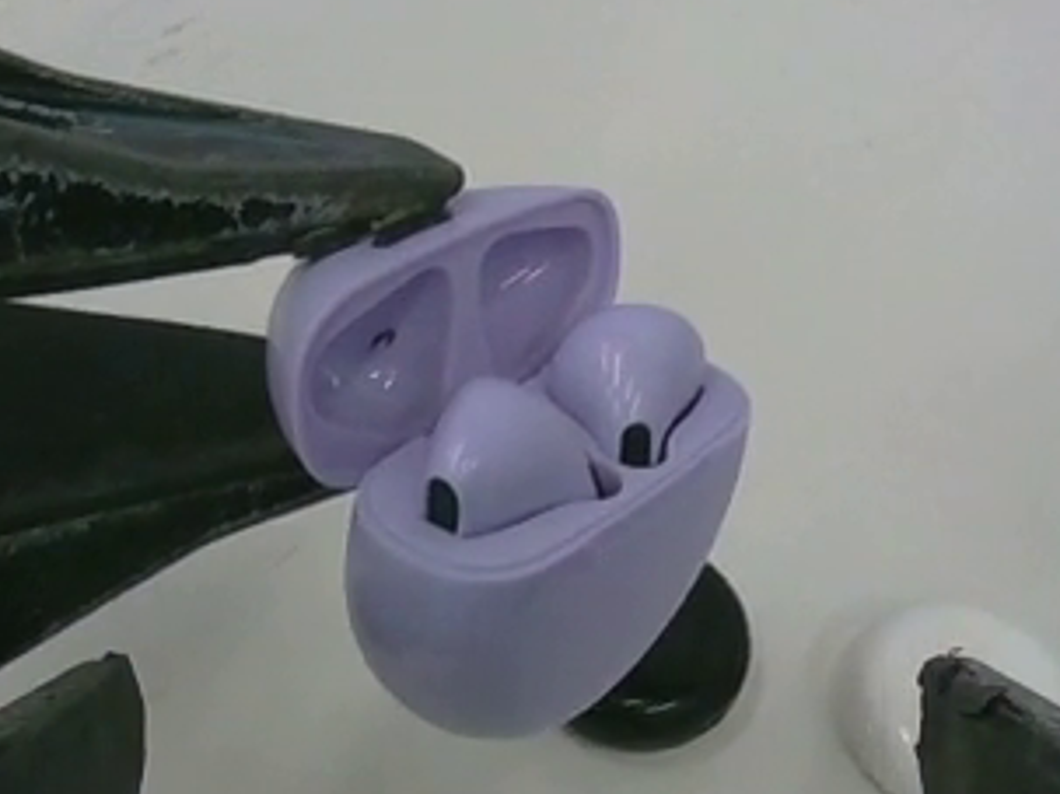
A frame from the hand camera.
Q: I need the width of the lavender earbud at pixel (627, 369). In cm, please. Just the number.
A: 1.4
